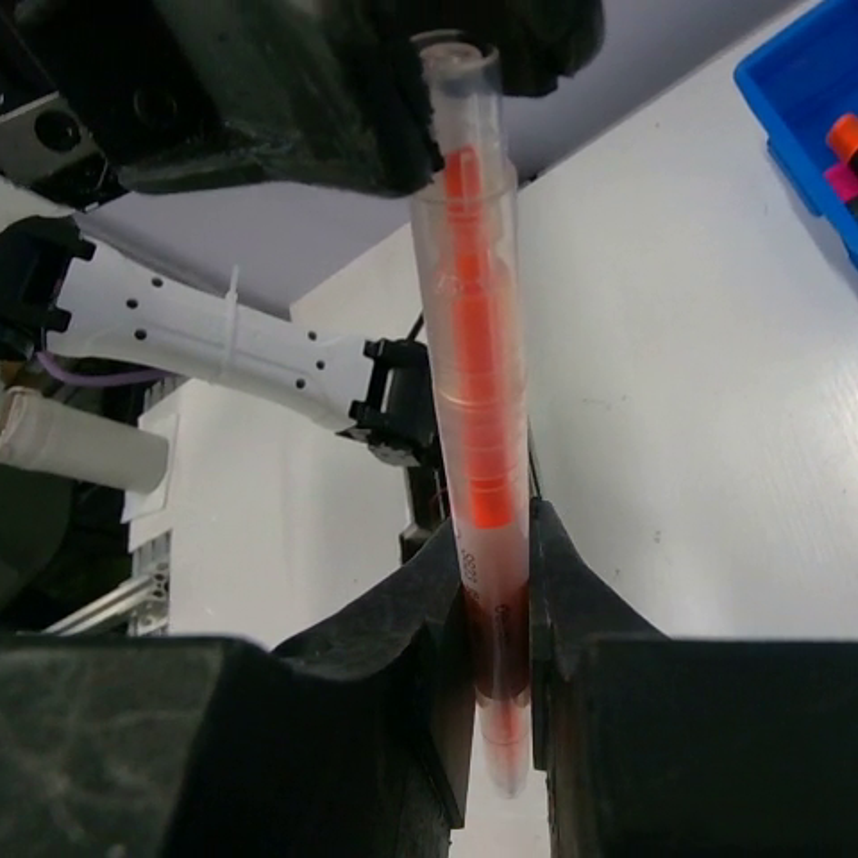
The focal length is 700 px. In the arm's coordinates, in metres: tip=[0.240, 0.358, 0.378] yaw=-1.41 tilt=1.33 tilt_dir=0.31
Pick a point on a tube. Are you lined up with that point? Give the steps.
Tube: pixel (465, 213)
Going straight down, the gripper lands at: (834, 659)
Offset right in the picture ~ 0.047 m (measured in the arm's xy plane; from this camera angle, the point appears left of the landing spot)
Offset up in the picture ~ 0.003 m
Picture right, in the arm's axes = (cos(yaw), sin(yaw)) = (cos(-1.41), sin(-1.41)) = (0.160, -0.987)
Picture up, in the arm's axes = (-sin(yaw), cos(yaw)) = (0.987, 0.160)
Move = offset right * picture right + offset up * picture up = 0.047 * (0.160, -0.987) + 0.003 * (0.987, 0.160) = (0.010, -0.046) m
Goal = tip + move = (0.240, 0.358) + (0.010, -0.046) = (0.250, 0.312) m
Distance to move = sqrt(0.010**2 + (-0.046)**2) = 0.047 m
Lined up (within 0.02 m)? 0.047 >= 0.02, so no
